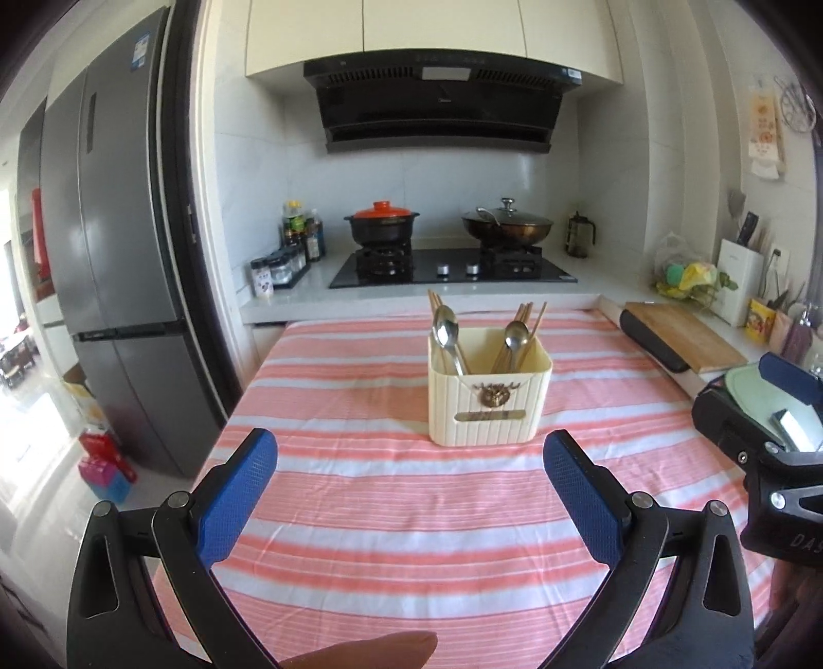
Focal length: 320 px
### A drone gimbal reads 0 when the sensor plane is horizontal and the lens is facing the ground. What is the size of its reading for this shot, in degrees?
62°

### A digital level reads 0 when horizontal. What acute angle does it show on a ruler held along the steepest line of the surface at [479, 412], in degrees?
88°

